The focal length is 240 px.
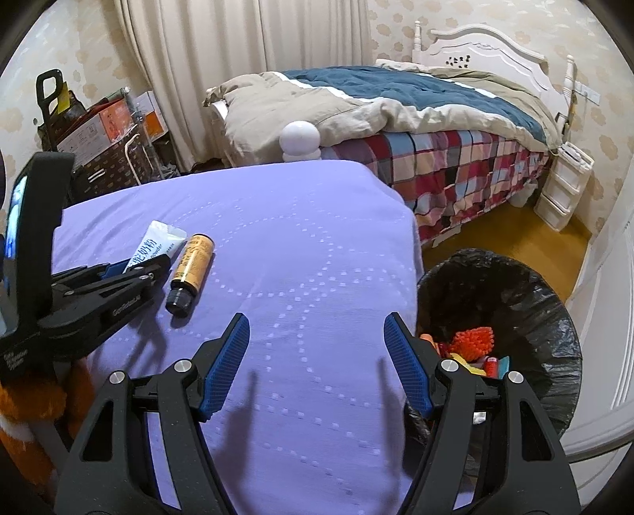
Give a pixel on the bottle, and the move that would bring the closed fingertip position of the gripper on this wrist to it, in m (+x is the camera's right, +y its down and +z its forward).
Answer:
[190,273], offset (-0.096, -0.023, 0.036)

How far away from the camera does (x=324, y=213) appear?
0.228 m

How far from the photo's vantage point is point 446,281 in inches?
11.00

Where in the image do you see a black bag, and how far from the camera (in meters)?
[515, 309], 0.255 meters

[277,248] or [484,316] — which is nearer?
[277,248]

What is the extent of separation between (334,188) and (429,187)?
41.2 cm

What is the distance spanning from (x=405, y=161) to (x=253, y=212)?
1.243 feet

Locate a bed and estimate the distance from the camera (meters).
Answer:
(436, 131), 0.475 meters

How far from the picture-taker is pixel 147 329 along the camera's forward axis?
154mm

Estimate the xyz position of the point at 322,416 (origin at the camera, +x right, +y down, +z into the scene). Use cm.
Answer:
(0.3, 8.6, 11.0)

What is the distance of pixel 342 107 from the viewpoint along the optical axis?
0.369m

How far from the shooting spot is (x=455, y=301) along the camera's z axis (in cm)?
30.6

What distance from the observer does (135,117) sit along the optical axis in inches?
40.18

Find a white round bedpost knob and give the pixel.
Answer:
[299,139]

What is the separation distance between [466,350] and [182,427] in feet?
1.099

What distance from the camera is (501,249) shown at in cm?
100.2

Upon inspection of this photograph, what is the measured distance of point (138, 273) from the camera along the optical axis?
13.4 centimetres

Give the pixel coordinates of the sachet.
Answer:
(159, 246)

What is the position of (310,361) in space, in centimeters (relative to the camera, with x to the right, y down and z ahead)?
(-0.4, 6.2, 13.3)

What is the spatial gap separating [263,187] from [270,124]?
217 millimetres

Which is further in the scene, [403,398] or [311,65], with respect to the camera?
[311,65]

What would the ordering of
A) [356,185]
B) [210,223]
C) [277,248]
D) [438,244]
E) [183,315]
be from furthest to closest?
1. [438,244]
2. [356,185]
3. [210,223]
4. [277,248]
5. [183,315]
